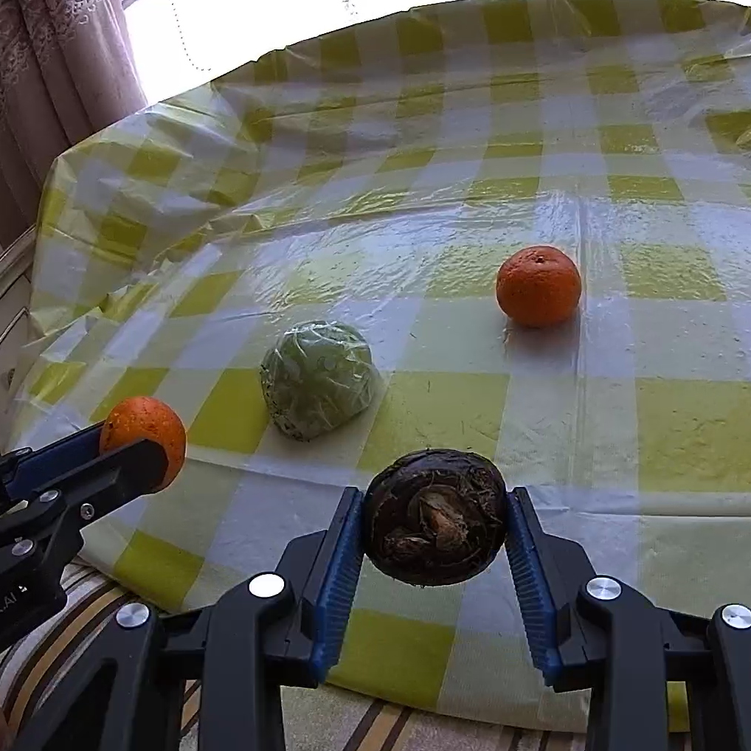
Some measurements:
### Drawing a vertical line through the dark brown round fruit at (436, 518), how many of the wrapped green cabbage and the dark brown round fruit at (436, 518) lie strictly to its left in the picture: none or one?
one

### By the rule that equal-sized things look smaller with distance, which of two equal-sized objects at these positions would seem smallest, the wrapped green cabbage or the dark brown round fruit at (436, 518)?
the wrapped green cabbage

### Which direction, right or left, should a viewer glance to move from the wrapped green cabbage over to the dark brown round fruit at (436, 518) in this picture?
right

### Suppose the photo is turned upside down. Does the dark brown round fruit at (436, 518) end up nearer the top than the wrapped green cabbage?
yes

